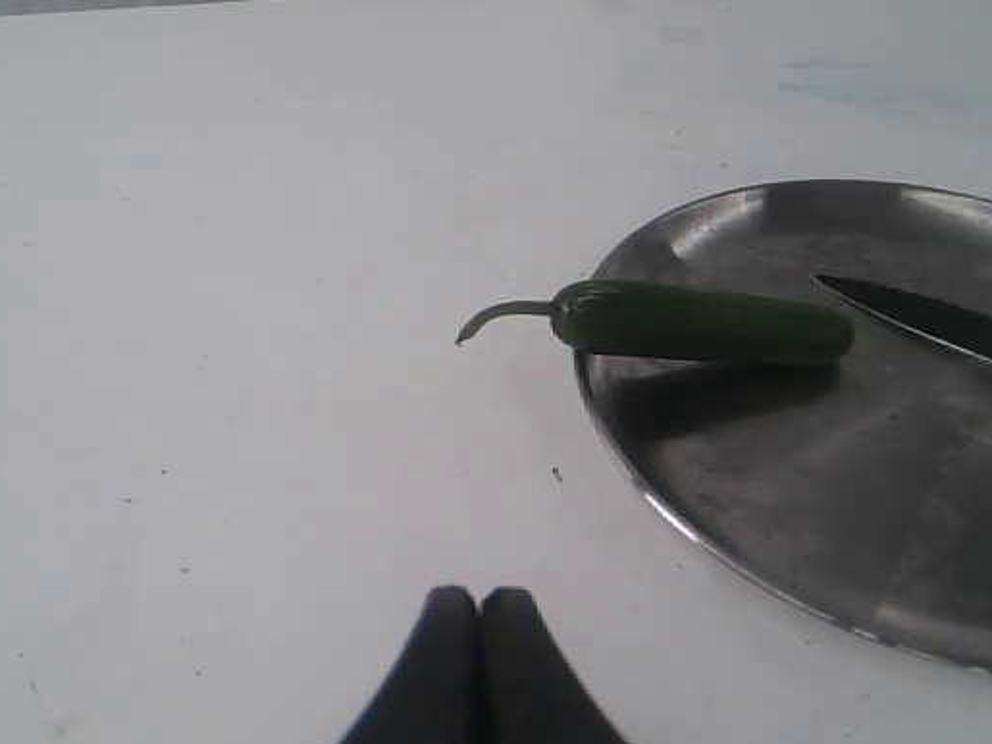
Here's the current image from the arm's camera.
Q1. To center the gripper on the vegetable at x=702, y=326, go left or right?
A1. Right.

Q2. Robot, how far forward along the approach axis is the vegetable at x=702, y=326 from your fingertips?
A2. 21.1 centimetres.

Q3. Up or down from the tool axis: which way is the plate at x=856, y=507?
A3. Down.

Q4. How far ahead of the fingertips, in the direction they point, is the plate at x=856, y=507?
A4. 16.2 centimetres.

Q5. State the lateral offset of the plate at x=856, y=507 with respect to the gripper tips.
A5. Right 11.8 centimetres.

